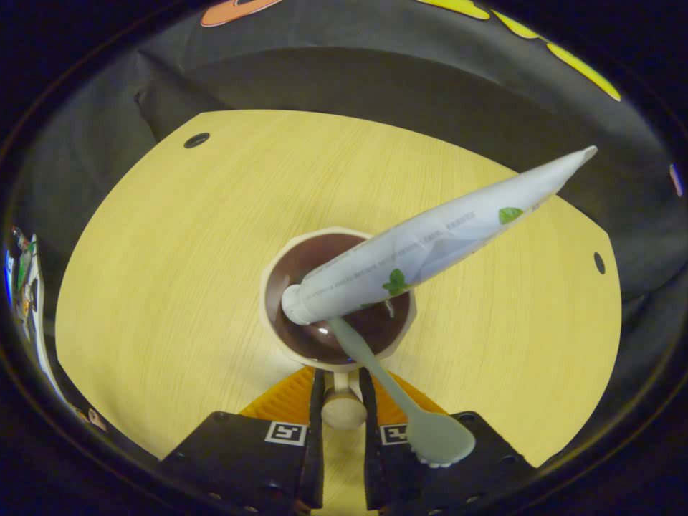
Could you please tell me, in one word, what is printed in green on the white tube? Leaves
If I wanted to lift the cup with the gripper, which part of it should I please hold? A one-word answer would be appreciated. Handle
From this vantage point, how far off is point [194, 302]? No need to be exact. 19 centimeters
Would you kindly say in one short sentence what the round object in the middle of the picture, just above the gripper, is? It is a cup with a dark interior and a pale rim.
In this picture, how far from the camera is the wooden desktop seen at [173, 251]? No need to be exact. 22 centimeters
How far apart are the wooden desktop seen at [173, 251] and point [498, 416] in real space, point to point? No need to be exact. 40 centimeters
